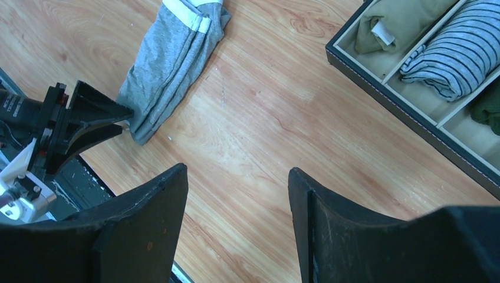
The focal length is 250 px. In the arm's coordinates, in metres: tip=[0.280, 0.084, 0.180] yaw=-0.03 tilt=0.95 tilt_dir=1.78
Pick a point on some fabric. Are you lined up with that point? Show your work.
Fabric: pixel (452, 63)
Spot straight below the gripper: (287, 159)
Offset right in the image ~ 0.144 m
Offset up in the image ~ 0.079 m
Image right, in the arm's axes = (cos(yaw), sin(yaw)) = (cos(-0.03), sin(-0.03)) = (1.000, -0.030)
Image up, in the arm's axes = (-sin(yaw), cos(yaw)) = (0.030, 1.000)
Move = offset right * image right + offset up * image up = 0.144 * (1.000, -0.030) + 0.079 * (0.030, 1.000) = (0.146, 0.075) m
Target = tip + move = (0.280, 0.084) + (0.146, 0.075) = (0.426, 0.159) m
Distance to move = sqrt(0.146**2 + 0.075**2) = 0.164 m
Lined up (within 0.02 m)? 0.164 >= 0.02, so no
